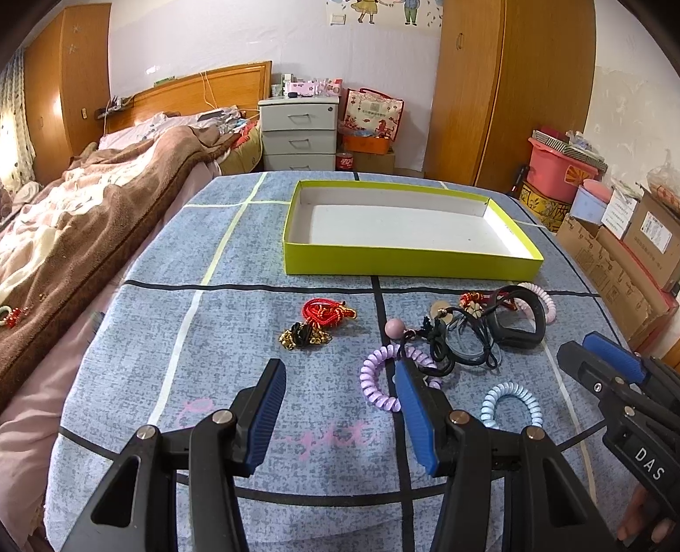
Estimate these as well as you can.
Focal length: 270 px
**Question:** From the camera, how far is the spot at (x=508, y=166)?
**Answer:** Its depth is about 945 mm.

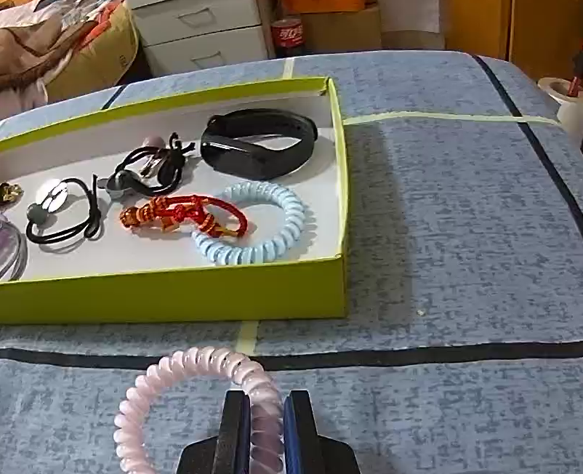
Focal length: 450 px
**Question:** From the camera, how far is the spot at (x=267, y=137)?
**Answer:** Its depth is about 269 mm.

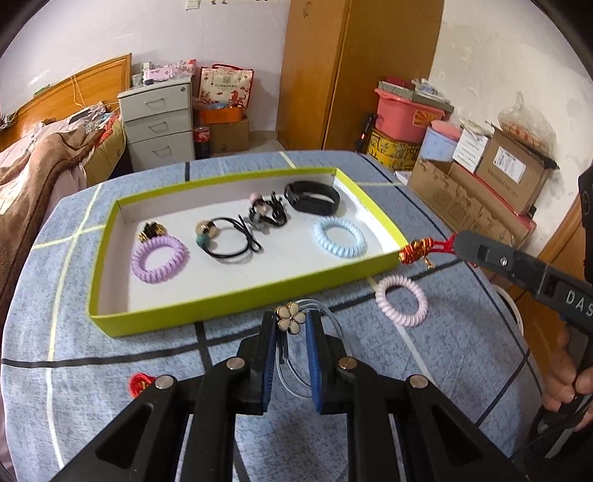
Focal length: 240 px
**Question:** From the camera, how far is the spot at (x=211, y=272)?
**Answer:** Its depth is about 191 mm.

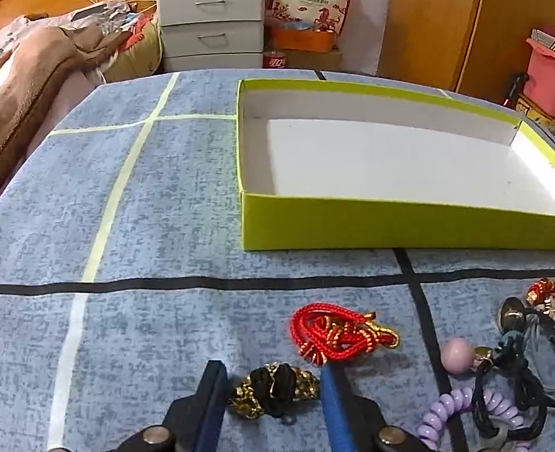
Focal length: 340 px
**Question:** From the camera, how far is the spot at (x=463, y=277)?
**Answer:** Its depth is about 158 mm.

